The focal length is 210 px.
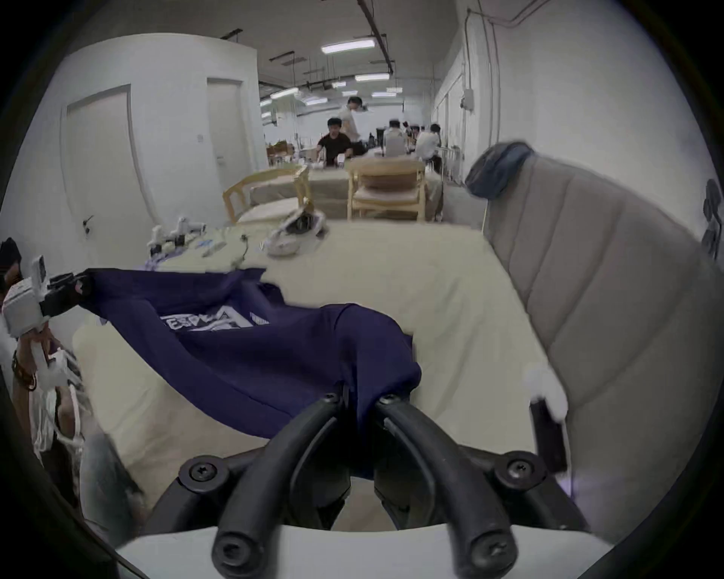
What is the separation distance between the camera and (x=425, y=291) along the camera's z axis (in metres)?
0.536

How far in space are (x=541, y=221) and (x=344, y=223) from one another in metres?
0.774

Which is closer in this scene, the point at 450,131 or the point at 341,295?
the point at 341,295

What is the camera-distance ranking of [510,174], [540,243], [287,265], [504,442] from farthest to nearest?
[287,265], [510,174], [540,243], [504,442]

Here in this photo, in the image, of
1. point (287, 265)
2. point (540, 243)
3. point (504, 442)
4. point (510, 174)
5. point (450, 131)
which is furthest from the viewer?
point (450, 131)

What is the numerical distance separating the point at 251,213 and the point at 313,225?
0.845 meters

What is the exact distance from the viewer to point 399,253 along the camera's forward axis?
27.50 inches

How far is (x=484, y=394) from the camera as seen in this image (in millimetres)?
310

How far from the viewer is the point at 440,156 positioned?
396.0cm

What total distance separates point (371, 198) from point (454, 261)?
99.3cm

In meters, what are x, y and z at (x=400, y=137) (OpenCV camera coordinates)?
(0.808, -3.231, 3.764)

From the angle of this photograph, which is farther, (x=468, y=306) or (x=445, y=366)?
(x=468, y=306)

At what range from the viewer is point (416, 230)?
2.777 feet

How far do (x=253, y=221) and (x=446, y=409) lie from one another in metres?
1.380

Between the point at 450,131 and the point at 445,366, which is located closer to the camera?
the point at 445,366

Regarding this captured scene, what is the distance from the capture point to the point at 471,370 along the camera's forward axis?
35.1cm

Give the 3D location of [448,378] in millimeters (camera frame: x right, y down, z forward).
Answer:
(156, 158, 345)

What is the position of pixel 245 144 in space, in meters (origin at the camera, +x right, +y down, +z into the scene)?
(-2.000, -2.512, 2.775)

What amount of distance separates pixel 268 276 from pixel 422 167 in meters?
1.266

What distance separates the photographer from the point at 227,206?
1.231 metres

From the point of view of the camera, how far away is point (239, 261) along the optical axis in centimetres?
73.6

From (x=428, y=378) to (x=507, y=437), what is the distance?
0.180 metres

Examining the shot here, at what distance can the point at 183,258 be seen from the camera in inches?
33.23
